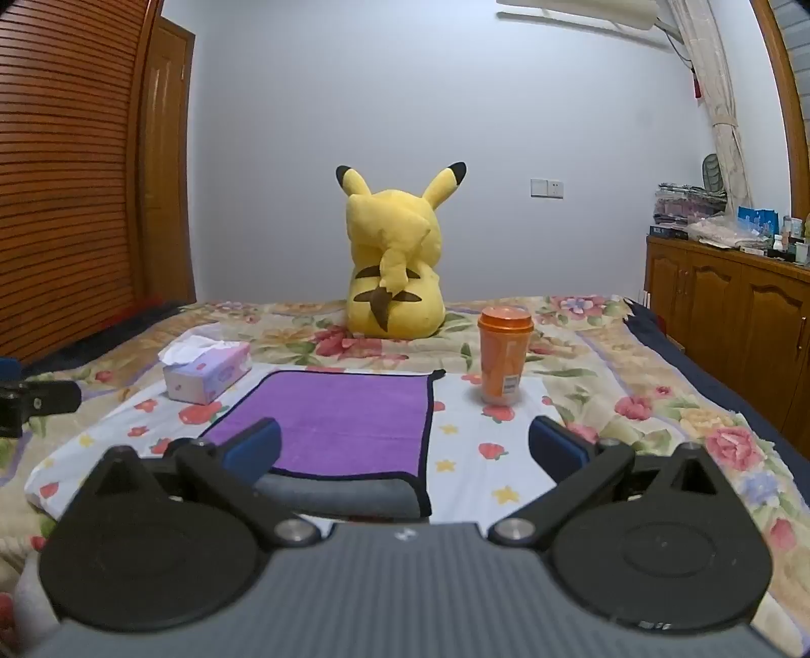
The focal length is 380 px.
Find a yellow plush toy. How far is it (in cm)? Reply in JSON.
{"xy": [395, 236], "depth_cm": 79.7}
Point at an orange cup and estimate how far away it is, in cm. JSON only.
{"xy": [507, 327], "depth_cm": 50.3}
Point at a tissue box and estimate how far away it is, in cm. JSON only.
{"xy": [198, 382], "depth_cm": 51.4}
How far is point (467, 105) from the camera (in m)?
1.593
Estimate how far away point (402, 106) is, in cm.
162.1
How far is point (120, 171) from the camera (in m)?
0.796
